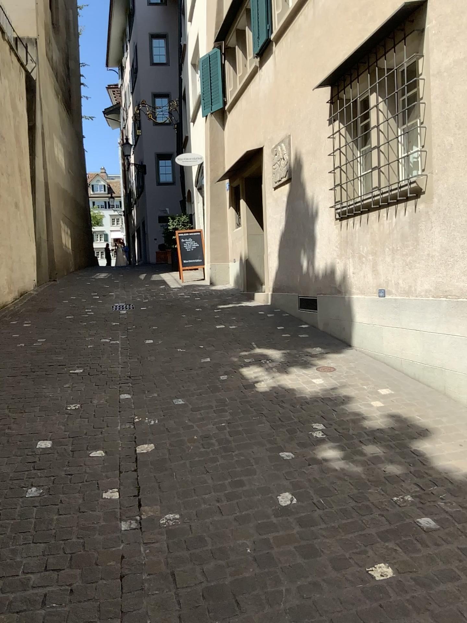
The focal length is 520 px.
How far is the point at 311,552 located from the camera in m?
2.28

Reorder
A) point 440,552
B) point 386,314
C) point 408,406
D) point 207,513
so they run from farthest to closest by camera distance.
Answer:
point 386,314 > point 408,406 > point 207,513 > point 440,552

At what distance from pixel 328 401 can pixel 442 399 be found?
0.85m

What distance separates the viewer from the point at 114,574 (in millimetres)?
2197

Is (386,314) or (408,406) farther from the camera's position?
(386,314)

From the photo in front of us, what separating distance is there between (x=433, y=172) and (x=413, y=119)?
2.26 ft

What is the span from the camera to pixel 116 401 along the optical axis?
13.7ft

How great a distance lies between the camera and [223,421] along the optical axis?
3.75m

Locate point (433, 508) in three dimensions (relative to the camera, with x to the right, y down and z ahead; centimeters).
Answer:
(98, 98, 257)

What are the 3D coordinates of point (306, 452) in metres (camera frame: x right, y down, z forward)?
(0.44, 0.88, 3.21)

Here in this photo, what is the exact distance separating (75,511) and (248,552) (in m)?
0.94

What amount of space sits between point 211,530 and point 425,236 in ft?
9.56

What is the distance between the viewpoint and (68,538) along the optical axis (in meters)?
2.43

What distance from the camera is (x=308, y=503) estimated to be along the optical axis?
2.65 metres

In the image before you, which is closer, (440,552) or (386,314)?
(440,552)

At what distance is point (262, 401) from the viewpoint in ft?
13.4

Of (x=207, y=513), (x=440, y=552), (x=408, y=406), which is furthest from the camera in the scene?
(x=408, y=406)

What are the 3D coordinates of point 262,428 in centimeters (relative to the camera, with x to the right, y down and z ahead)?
(20, 82, 360)

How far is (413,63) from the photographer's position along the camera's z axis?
4.45 m

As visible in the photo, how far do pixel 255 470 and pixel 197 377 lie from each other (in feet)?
5.94

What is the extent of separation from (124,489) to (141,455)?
0.40 meters

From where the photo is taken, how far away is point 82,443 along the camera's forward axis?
3428 millimetres
